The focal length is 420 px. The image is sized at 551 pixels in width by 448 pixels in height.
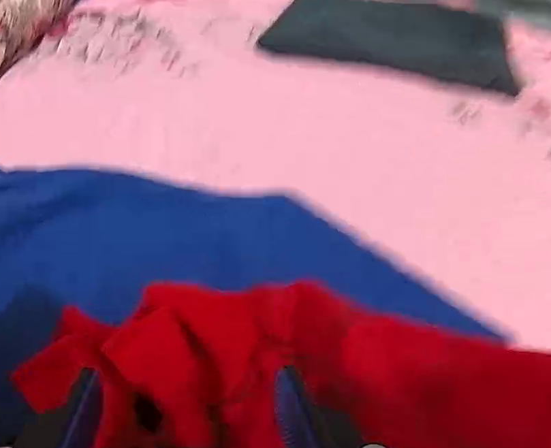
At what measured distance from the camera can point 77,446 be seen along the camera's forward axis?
0.07 metres

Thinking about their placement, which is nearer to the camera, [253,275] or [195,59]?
[253,275]

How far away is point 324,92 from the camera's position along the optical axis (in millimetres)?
356

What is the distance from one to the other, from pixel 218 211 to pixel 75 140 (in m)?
0.19

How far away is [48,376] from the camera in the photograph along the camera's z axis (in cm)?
14.6

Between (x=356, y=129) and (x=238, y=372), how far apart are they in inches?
8.72

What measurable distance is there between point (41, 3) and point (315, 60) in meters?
0.44

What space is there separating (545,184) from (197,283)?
0.27m

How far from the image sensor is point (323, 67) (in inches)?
15.18

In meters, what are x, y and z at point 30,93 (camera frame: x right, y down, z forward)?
(-0.277, -0.163, 0.415)

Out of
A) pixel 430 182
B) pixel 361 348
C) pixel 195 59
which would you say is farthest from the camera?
pixel 195 59

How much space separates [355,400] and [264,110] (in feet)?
0.82

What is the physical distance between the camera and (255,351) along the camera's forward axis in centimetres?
16.7

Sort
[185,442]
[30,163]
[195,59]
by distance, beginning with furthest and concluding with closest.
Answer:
[195,59] > [30,163] > [185,442]

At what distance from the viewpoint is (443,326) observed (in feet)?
0.61

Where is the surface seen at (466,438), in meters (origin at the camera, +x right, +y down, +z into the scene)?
(0.084, 0.084, 0.146)

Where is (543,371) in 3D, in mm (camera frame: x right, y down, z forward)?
(128, 61, 156)

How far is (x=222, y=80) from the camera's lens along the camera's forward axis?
0.38 meters

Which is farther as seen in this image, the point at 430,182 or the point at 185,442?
the point at 430,182

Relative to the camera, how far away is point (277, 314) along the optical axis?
0.18m

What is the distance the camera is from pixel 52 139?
0.34m

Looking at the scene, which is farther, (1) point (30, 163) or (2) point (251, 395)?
(1) point (30, 163)

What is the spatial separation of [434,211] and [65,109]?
35.1cm
